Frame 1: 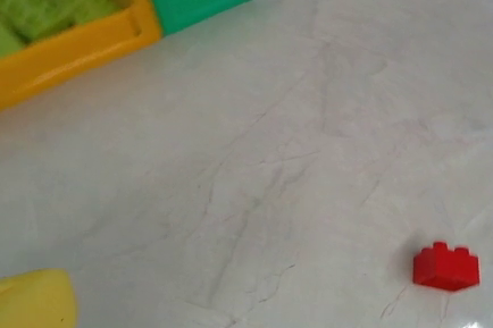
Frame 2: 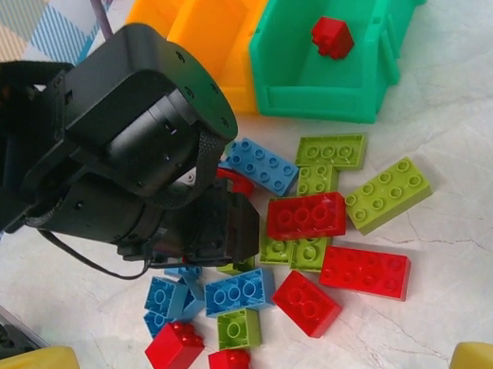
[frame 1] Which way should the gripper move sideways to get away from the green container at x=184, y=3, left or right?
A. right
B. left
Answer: A. right
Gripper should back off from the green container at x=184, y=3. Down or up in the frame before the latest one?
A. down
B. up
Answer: A. down
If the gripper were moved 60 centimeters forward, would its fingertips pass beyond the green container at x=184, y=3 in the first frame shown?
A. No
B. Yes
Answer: B. Yes
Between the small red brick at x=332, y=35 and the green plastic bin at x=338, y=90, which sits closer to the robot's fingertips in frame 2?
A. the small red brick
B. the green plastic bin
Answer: B. the green plastic bin
